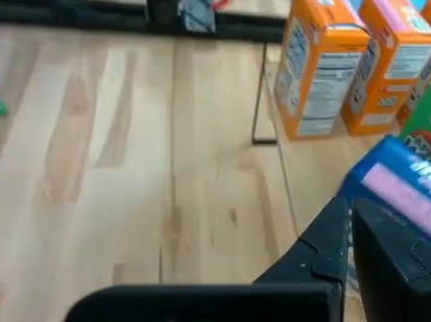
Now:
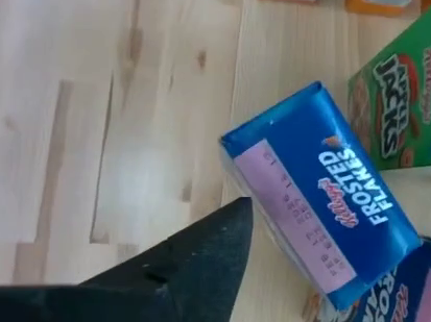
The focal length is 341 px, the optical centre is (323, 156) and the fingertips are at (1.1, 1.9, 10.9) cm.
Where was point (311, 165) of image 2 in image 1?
[409, 172]
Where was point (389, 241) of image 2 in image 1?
out of view
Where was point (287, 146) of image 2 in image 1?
[392, 163]
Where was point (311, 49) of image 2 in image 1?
[337, 165]
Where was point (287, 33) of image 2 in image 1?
[317, 159]
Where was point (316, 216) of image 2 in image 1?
[427, 199]
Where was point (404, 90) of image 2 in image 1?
[426, 149]
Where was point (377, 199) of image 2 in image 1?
out of view
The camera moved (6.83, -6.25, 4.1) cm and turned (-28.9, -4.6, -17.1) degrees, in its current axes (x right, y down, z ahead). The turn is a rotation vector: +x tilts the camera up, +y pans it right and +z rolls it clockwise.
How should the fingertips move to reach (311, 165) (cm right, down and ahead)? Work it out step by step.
In image 1: (409, 172)
Lens distortion: small
Without the rotation = (409, 172) rotated by (28.9, 4.6, 17.1) degrees = (467, 23)
Parallax in x = 467 - 311 = 156 px
Pixels from centre = 467 - 323 = 144 px
Depth = (focal length × move right - pixels from centre × move ahead) / parallax = (341 × 6.83 - 144 × 4.1) / 156 = (2329.03 - 590.4) / 156 = 1738.63 / 156 = 11.1 cm
Right of the camera = (x - centre x) × depth / focal length = (311 - 323) × 11.1 / 341 = -0.4 cm
Down from the camera = (y - centre y) × depth / focal length = (165 - 156) × 11.1 / 341 = 0.3 cm
Offset = (right, down, depth) - fingertips = (-0.4, 0.3, 11.1) - (1.1, 1.9, 10.9) = (-1.5, -1.6, 0.2) cm
Between the fingers? maybe
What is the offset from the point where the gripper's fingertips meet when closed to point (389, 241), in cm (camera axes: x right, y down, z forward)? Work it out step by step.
In image 1: out of view, so can't triangulate
Depth by eye ≈ 11.5 cm
Right of the camera = (x - centre x) × depth / focal length = (389 - 323) × 11.5 / 341 = 2.2 cm
Down from the camera = (y - centre y) × depth / focal length = (241 - 156) × 11.5 / 341 = 2.9 cm
Offset = (right, down, depth) - fingertips = (2.2, 2.9, 11.5) - (1.1, 1.9, 10.9) = (1.1, 1.0, 0.6) cm
Between the fingers? maybe
